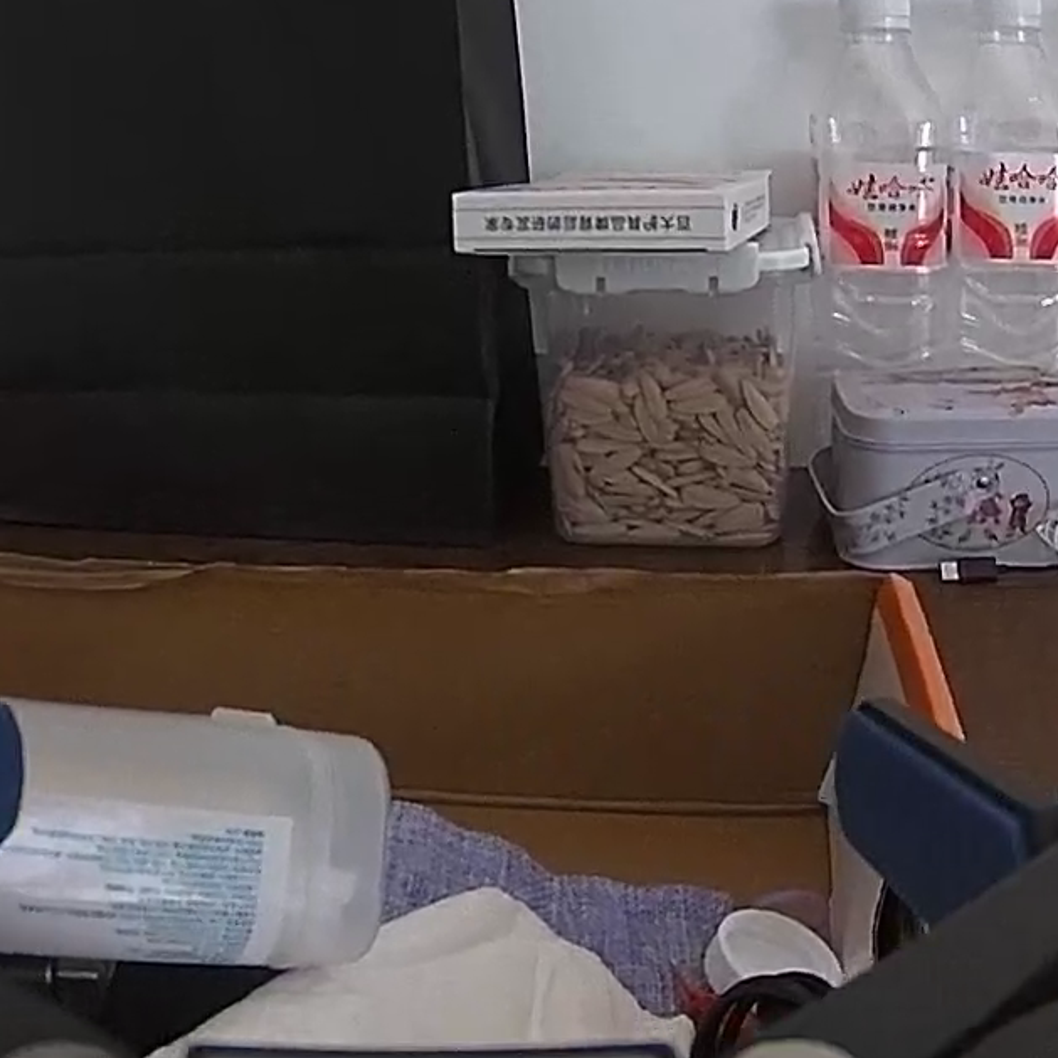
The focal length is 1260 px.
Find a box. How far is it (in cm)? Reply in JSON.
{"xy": [566, 211], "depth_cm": 43.0}
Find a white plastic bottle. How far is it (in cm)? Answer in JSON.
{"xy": [1015, 142], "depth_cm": 49.9}
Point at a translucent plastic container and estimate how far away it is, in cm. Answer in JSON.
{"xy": [668, 355], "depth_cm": 49.0}
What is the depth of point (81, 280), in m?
0.553
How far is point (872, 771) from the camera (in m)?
0.119
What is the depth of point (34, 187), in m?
0.550
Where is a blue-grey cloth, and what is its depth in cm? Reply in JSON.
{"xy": [650, 932], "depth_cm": 25.6}
